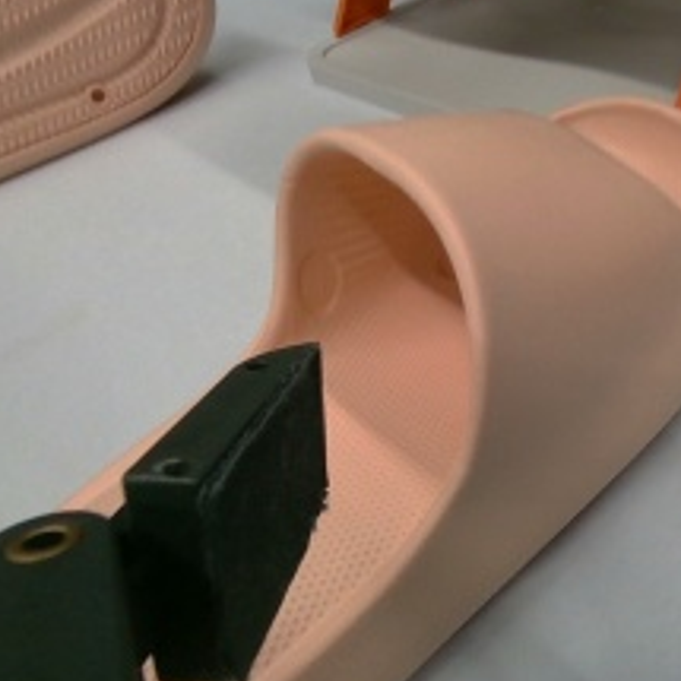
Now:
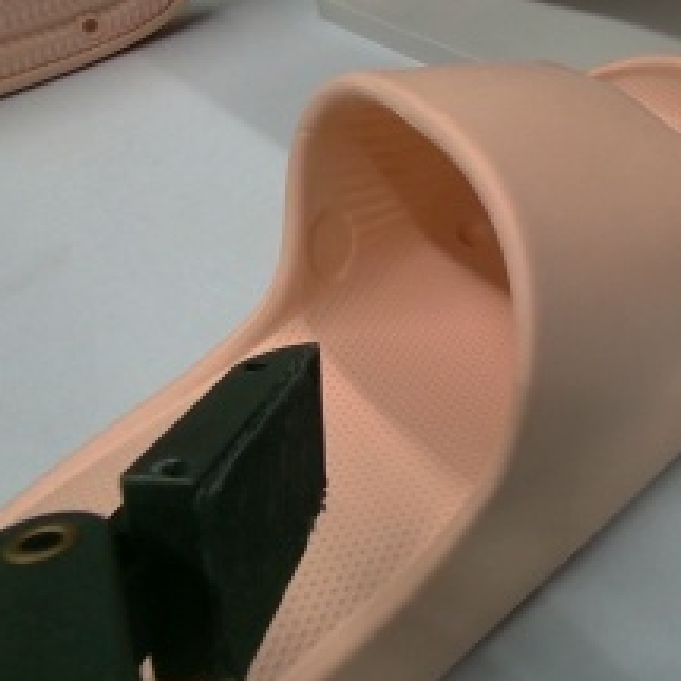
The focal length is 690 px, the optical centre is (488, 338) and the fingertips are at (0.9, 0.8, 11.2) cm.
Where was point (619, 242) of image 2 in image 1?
[564, 262]
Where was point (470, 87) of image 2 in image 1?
[431, 135]
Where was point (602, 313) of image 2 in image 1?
[551, 325]
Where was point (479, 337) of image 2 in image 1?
[458, 361]
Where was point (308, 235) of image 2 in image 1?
[297, 275]
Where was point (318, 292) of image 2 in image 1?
[308, 326]
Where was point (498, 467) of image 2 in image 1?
[465, 463]
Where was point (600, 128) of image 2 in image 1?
[546, 164]
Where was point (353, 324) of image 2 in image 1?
[340, 353]
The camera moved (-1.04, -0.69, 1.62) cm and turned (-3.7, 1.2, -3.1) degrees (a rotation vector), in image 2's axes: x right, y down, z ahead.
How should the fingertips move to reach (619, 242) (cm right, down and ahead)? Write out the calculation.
Same point in image 1: (564, 262)
Lens distortion: small
Without the rotation = (564, 262) rotated by (3.7, -1.2, 3.1) degrees = (555, 221)
Shift in x = 555 - 619 = -64 px
Pixels from centre = 555 - 488 = 67 px
Depth = (focal length · move right - pixels from centre · move ahead) / shift = (690 · (-1.04) - 67 · 1.62) / (-64) = (-717.6 - 108.54) / (-64) = -826.14 / (-64) = 12.9 cm
Right of the camera = (x - centre x) · depth / focal length = (619 - 488) · 12.9 / 690 = 2.4 cm
Down from the camera = (y - centre y) · depth / focal length = (242 - 338) · 12.9 / 690 = -1.8 cm
Offset = (right, down, depth) - fingertips = (2.4, -1.8, 12.9) - (0.9, 0.8, 11.2) = (1.5, -2.6, 1.7) cm
Between the fingers? no
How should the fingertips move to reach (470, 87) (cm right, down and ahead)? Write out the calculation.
Same point in image 1: (431, 135)
Lens distortion: small
Without the rotation = (431, 135) rotated by (3.7, -1.2, 3.1) degrees = (428, 82)
Shift in x = 428 - 470 = -42 px
Pixels from centre = 428 - 488 = -60 px
Depth = (focal length · move right - pixels from centre · move ahead) / shift = (690 · (-1.04) - (-60) · 1.62) / (-42) = (-717.6 - (-97.2)) / (-42) = -620.4 / (-42) = 14.8 cm
Right of the camera = (x - centre x) · depth / focal length = (470 - 488) · 14.8 / 690 = -0.4 cm
Down from the camera = (y - centre y) · depth / focal length = (87 - 338) · 14.8 / 690 = -5.4 cm
Offset = (right, down, depth) - fingertips = (-0.4, -5.4, 14.8) - (0.9, 0.8, 11.2) = (-1.3, -6.2, 3.6) cm
Between the fingers? no
